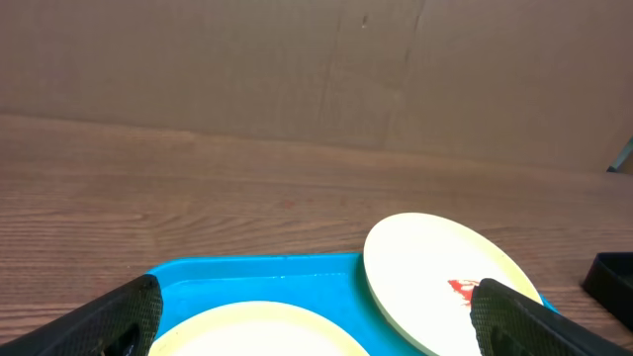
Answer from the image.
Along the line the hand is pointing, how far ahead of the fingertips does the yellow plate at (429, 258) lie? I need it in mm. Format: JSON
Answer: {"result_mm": 219}
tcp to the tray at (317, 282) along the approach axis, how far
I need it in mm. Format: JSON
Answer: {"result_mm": 174}
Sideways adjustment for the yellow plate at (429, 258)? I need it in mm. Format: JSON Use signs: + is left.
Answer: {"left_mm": -128}
